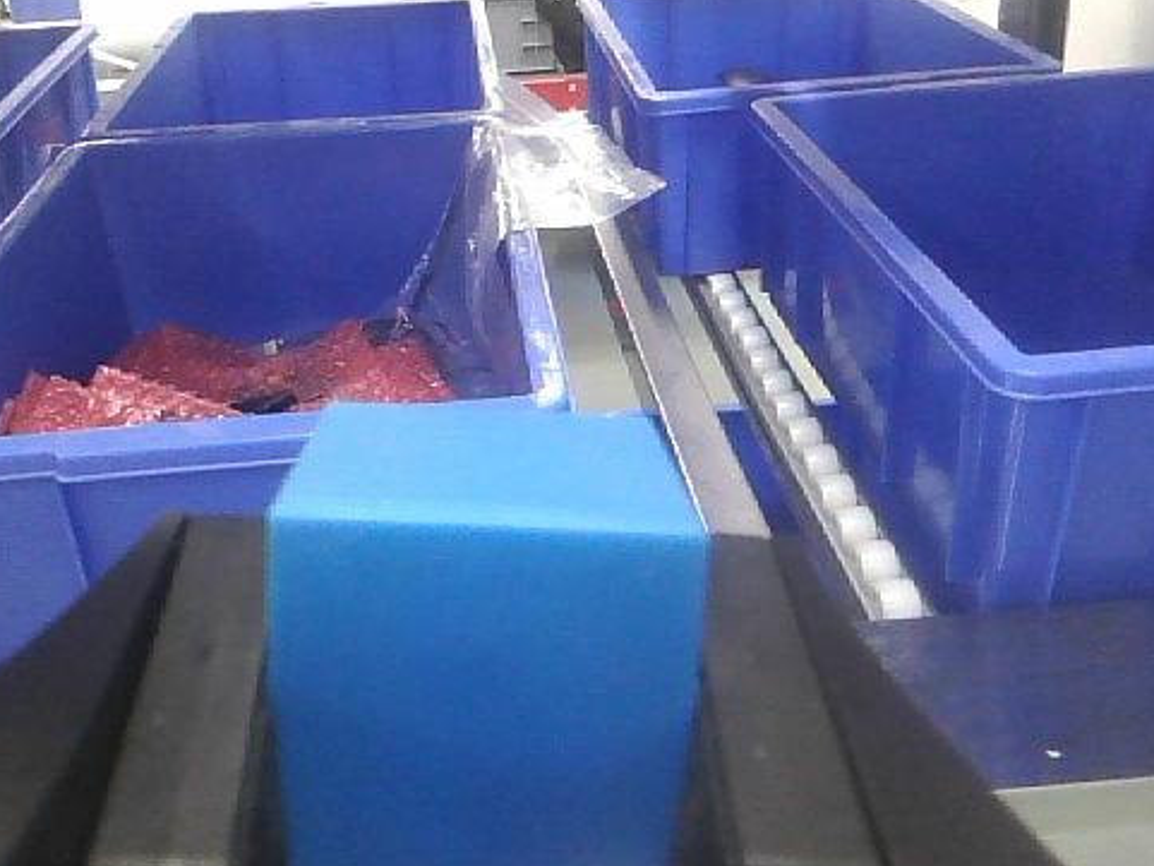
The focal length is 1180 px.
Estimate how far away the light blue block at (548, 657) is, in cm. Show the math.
Actual span ~ 3.3 cm
Opposite edges: (272, 657), (701, 657)
Span in the image = 701 - 272 = 429 px
Distance from the camera = focal length * actual span / span in the image = 1180 * 3.3 / 429 = 9.1 cm
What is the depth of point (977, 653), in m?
0.564
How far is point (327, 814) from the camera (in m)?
0.102
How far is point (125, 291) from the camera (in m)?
0.980
